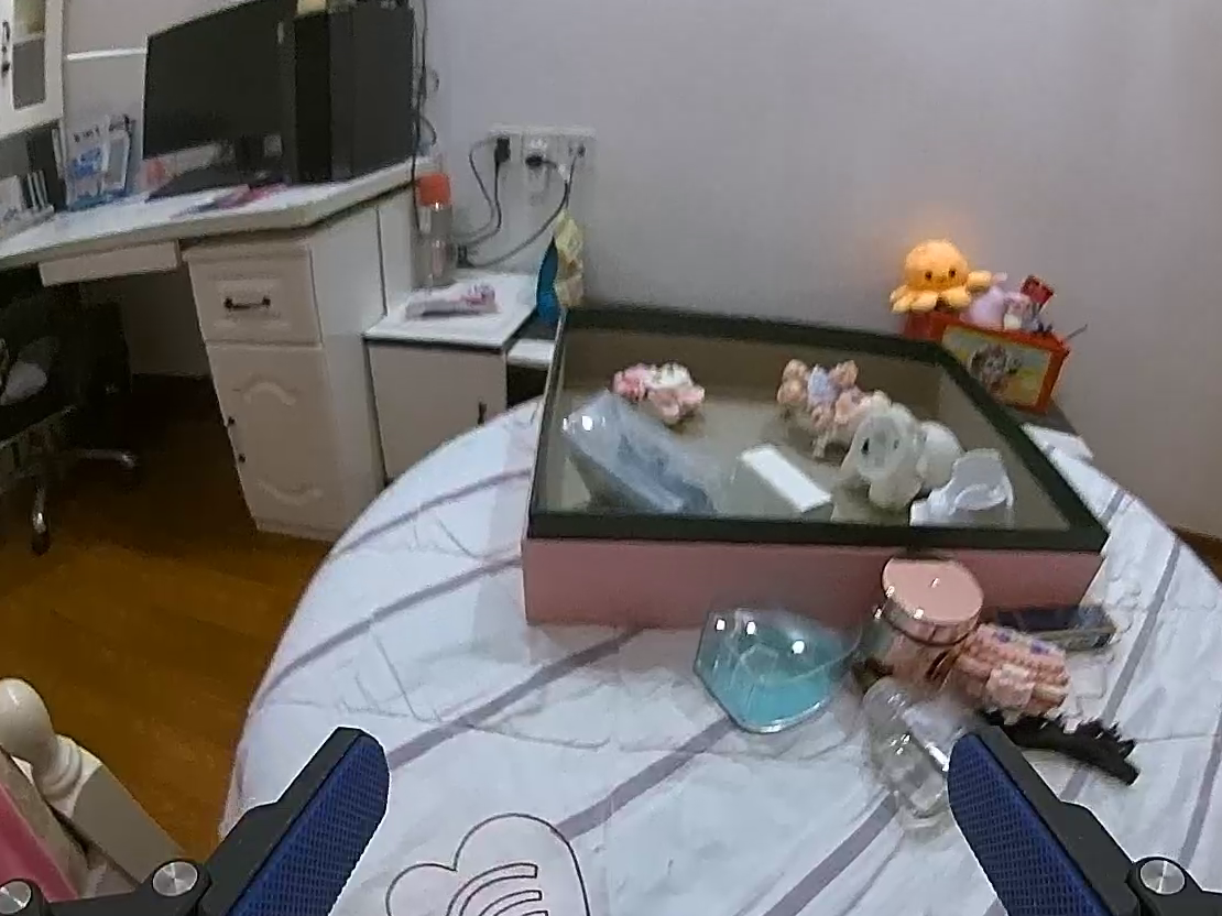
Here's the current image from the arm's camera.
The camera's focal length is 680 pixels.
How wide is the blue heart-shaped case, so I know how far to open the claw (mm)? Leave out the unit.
61
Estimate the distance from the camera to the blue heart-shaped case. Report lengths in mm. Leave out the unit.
269
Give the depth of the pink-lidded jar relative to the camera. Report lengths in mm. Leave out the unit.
244
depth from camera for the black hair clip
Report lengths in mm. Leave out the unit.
244
